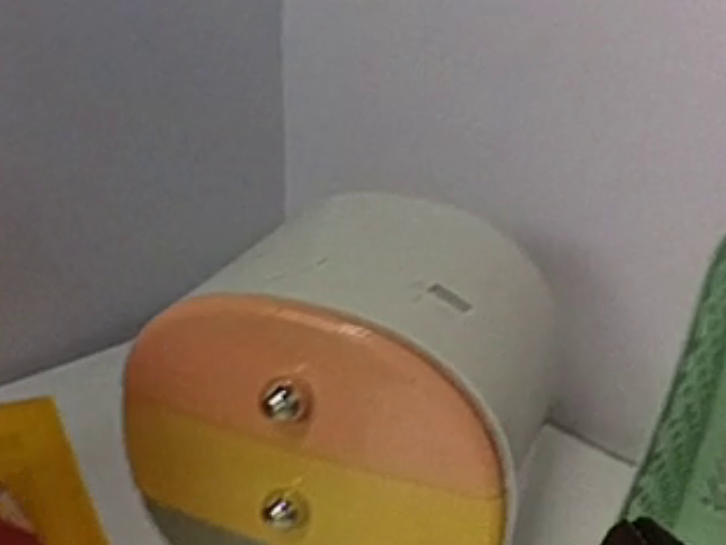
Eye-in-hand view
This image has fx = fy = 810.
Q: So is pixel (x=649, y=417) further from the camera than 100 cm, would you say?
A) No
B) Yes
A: A
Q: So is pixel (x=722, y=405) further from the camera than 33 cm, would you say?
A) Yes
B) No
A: A
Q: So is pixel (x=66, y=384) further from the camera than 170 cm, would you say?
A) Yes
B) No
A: B
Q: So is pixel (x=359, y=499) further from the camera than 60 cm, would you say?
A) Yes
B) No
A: B
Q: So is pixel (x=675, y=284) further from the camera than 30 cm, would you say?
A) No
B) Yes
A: B
